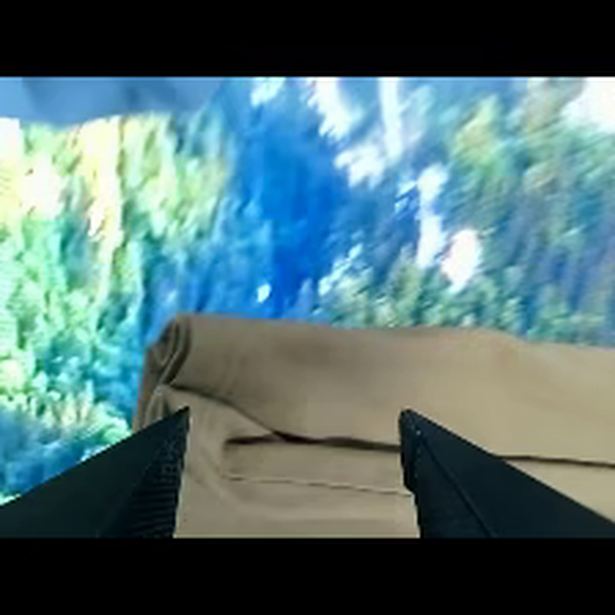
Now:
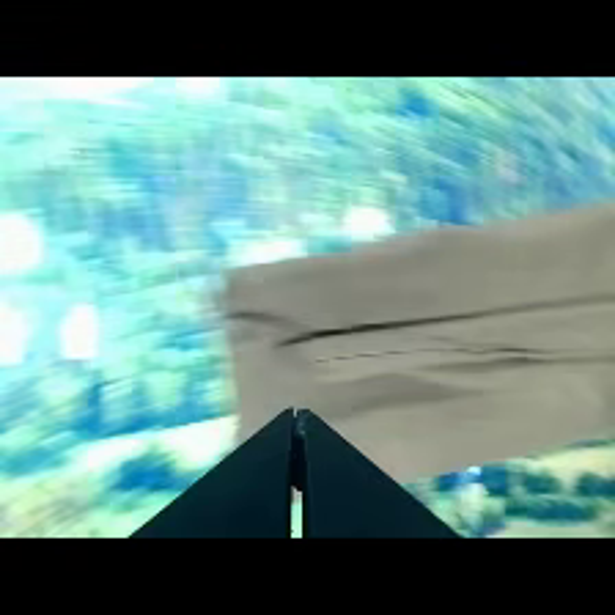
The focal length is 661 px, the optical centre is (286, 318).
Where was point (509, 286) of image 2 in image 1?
out of view
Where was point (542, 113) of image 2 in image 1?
out of view
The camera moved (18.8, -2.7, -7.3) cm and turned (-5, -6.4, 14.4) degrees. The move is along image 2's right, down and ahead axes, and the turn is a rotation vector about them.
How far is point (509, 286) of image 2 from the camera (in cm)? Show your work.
Match in image 1: out of view, so can't triangulate
Estimated depth ≈ 42.3 cm
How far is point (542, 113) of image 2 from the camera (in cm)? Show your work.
Match in image 1: out of view, so can't triangulate
Estimated depth ≈ 41.1 cm
